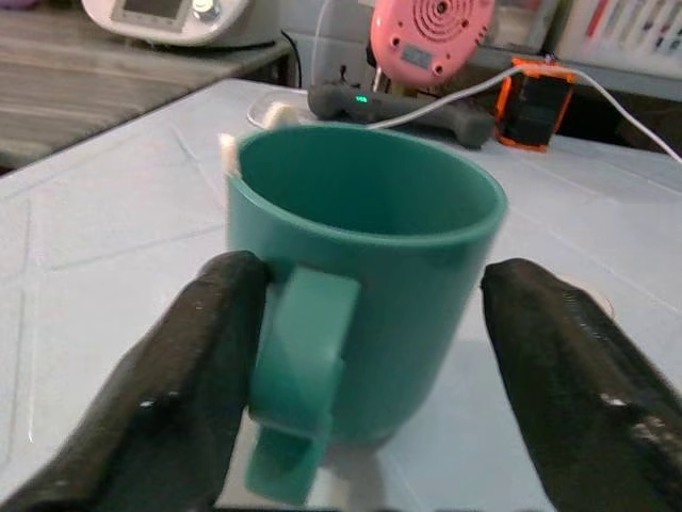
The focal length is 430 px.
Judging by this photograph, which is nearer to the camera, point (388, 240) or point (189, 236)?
point (388, 240)

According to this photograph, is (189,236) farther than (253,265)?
Yes

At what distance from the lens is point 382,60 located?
0.500m

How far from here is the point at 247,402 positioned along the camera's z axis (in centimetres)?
8.1

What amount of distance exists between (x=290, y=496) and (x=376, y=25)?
0.502 metres

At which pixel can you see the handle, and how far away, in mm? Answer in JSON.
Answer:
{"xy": [304, 364], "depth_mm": 78}

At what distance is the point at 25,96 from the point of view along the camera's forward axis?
0.435m

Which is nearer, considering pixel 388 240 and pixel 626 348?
pixel 626 348

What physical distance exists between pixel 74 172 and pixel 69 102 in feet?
0.556

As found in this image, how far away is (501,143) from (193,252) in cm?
39.4

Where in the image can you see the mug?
(373, 224)

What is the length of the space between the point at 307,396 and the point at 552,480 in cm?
4.2

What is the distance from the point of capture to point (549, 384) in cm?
6.8

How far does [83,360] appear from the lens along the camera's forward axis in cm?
17.4

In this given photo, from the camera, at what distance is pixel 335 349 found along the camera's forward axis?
0.080 meters

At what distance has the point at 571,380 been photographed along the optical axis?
2.48 inches

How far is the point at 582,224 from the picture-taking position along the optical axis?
1.156ft

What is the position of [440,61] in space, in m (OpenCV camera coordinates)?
(0.117, -0.221, 0.505)

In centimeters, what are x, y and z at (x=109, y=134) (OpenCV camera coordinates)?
(-20.4, -10.3, 38.4)
